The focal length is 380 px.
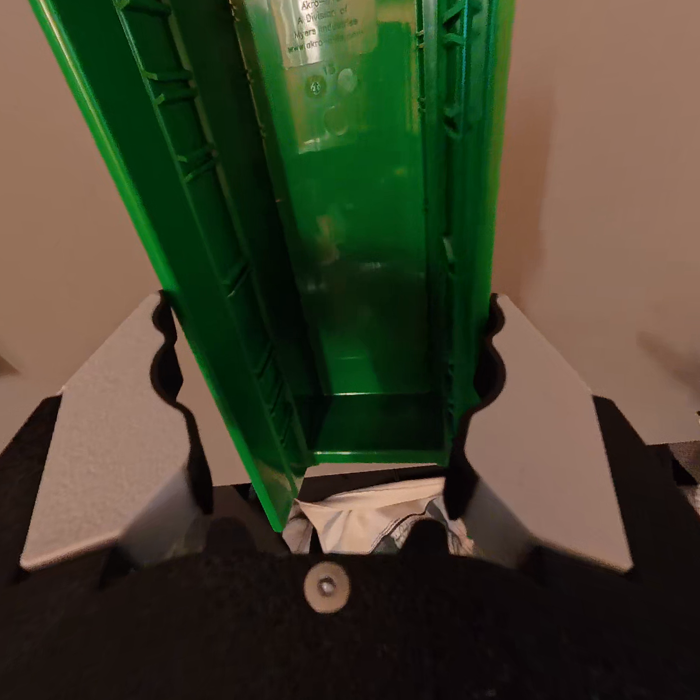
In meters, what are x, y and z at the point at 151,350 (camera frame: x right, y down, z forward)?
(-0.051, 0.000, 0.095)

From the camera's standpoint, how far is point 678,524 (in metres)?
0.066

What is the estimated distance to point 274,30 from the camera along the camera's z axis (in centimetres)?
14.1

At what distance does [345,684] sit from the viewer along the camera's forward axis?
45 millimetres

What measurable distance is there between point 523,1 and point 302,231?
16.2 cm

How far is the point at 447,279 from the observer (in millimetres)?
153

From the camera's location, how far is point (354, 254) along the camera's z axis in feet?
0.632

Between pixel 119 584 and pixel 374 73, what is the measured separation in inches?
6.89

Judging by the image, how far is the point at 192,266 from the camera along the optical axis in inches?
4.99

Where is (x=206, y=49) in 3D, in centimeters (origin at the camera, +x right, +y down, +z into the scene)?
(-5.2, -11.0, 12.8)

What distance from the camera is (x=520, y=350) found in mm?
102

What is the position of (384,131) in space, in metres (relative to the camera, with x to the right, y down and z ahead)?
(0.015, -0.094, 0.157)

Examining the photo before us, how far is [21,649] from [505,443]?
80mm

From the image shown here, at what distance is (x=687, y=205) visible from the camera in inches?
9.75

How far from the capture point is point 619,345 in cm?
31.8

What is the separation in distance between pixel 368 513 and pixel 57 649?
0.517 meters

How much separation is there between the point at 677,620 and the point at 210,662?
0.060 m
